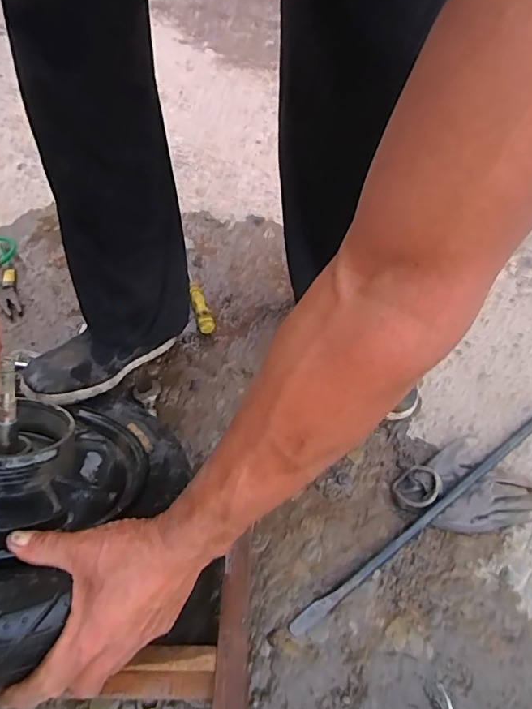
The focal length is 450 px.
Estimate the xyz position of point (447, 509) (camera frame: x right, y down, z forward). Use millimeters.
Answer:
(239, 205, 588)

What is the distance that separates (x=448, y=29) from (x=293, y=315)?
15.4cm

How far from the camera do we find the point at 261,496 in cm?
29.6

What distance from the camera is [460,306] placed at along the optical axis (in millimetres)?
218

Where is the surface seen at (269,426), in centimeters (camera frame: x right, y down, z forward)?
(0.2, 4.3, 27.0)

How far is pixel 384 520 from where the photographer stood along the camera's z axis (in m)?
0.58

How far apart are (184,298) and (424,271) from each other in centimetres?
49.7

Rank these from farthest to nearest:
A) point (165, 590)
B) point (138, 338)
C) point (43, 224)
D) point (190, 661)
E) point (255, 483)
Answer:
point (43, 224), point (138, 338), point (190, 661), point (165, 590), point (255, 483)

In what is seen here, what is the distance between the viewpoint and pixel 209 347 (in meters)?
0.75

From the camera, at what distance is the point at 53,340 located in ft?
2.39

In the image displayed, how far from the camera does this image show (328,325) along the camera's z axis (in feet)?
0.82

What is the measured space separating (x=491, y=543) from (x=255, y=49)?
1655mm

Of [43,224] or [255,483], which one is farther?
[43,224]

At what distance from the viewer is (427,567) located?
55.7 centimetres

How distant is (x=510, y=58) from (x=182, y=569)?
1.122 ft

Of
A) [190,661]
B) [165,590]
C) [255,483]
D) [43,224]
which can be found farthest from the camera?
[43,224]

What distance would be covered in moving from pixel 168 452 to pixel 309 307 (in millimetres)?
310

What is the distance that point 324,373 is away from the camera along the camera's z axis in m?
0.25

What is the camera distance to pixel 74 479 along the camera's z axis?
1.443ft

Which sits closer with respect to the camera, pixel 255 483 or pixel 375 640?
pixel 255 483

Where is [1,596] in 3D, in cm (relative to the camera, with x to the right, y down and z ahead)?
(-18.3, 16.7, 30.5)

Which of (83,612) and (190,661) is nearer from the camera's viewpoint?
(83,612)

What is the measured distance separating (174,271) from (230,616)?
0.43 metres
